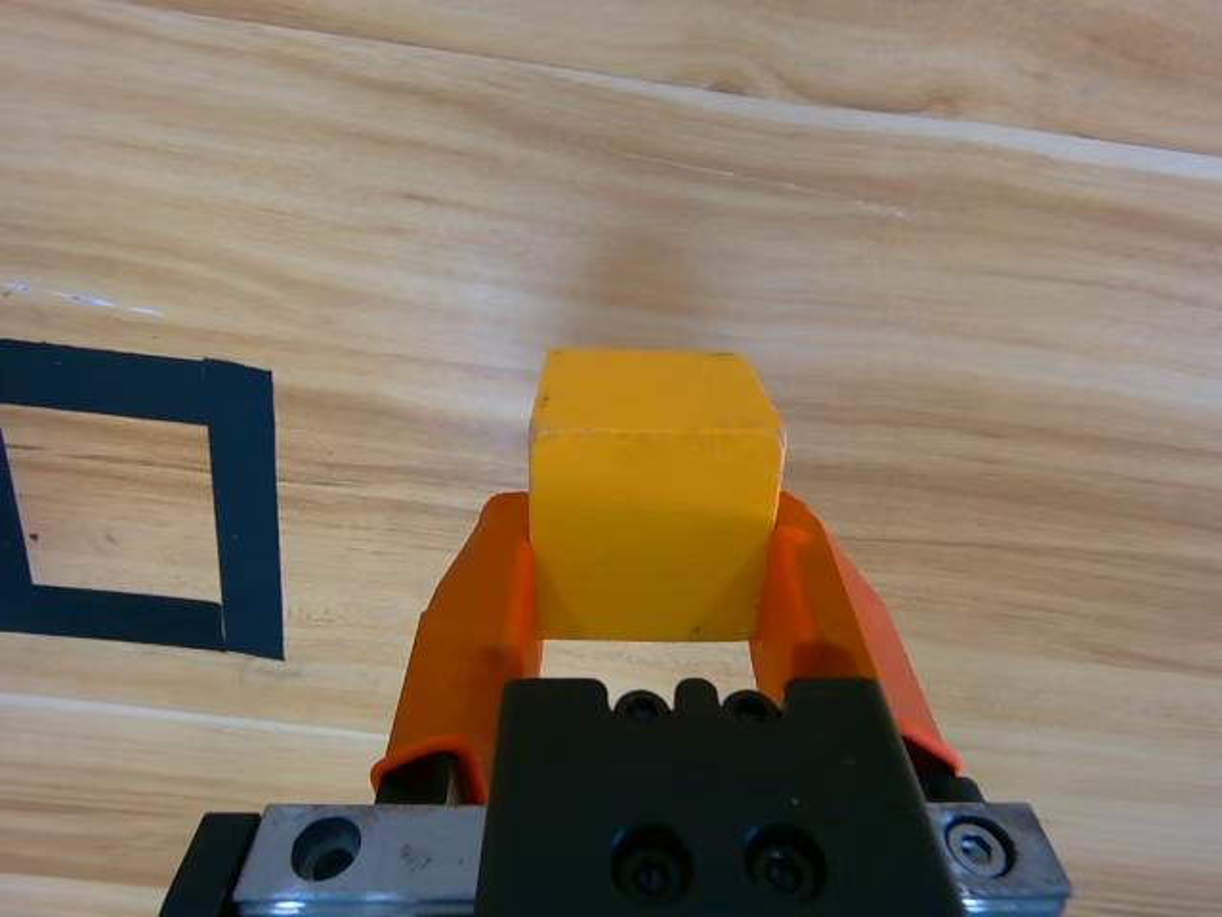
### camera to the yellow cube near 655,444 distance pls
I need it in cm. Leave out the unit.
11.7

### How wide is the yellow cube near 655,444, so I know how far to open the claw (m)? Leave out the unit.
0.040

